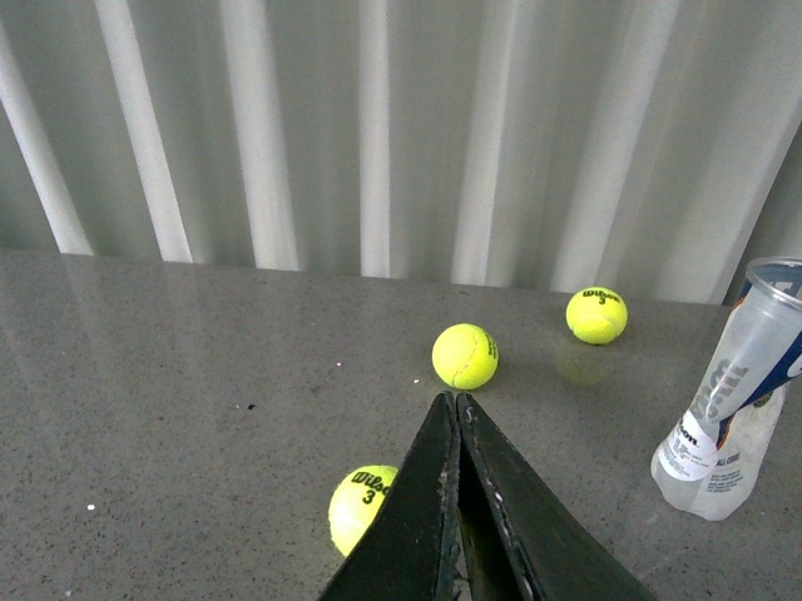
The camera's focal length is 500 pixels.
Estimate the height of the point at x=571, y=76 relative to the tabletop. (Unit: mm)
281 mm.
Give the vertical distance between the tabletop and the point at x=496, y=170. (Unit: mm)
171 mm.
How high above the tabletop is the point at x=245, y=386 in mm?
0 mm.
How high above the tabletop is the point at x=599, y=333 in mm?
25 mm.
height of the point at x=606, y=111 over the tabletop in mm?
247 mm.
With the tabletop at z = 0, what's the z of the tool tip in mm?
271 mm.
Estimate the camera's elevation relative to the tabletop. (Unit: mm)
341 mm.
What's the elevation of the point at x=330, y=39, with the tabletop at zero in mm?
304 mm.
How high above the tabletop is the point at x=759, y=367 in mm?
155 mm.
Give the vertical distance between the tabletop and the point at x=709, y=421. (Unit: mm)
104 mm.
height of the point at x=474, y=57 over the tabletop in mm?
294 mm.
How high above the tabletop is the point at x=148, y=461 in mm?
0 mm.
